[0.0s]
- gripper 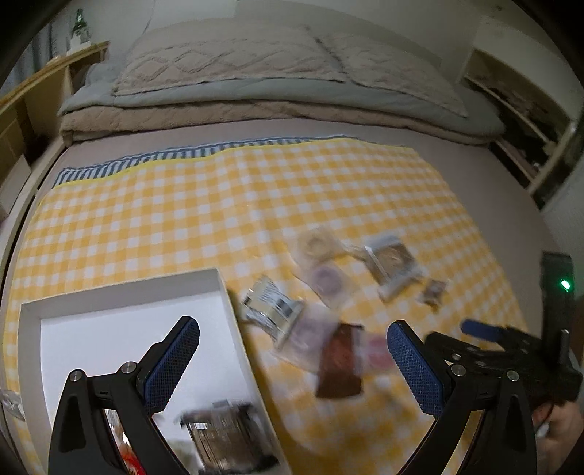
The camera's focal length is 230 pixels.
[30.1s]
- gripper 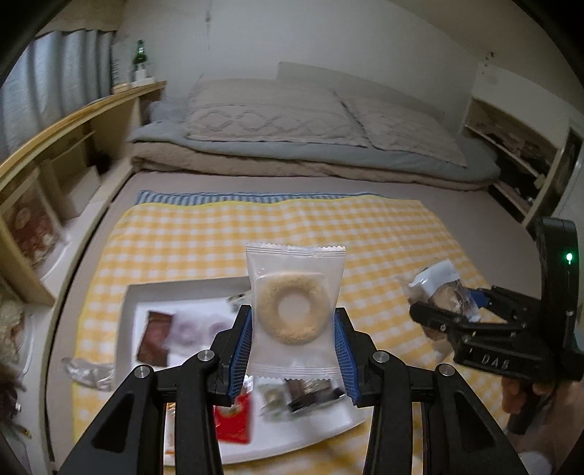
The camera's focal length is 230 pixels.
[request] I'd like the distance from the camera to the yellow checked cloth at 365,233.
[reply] 57.3 cm
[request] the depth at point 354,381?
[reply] 7.2 cm
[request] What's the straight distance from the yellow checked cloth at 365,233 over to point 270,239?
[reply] 24.6 cm
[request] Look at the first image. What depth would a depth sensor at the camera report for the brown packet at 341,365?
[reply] 23.1 cm
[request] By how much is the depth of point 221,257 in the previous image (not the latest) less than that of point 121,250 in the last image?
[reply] 10.9 cm
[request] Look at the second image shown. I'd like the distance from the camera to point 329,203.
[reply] 63.3 cm
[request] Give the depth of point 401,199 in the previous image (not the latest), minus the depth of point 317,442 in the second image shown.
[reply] 14.8 cm
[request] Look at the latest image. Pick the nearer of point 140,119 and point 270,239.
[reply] Point 270,239
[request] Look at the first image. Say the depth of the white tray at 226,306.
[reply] 23.7 cm
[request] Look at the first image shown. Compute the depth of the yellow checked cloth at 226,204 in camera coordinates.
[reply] 32.3 cm
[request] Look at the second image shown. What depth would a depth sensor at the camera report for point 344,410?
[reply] 28.4 cm
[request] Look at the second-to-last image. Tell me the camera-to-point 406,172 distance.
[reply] 44.5 cm
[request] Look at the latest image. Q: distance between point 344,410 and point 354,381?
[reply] 28.8 cm
